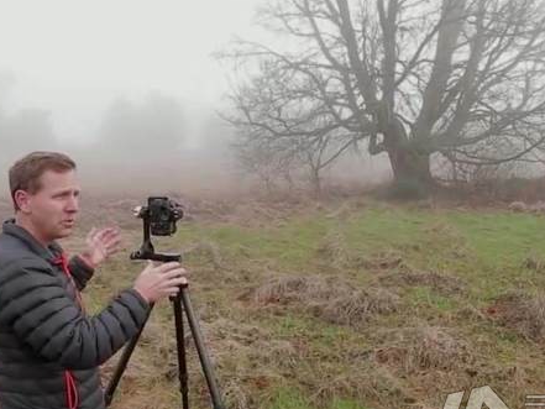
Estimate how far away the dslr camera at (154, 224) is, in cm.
228.9
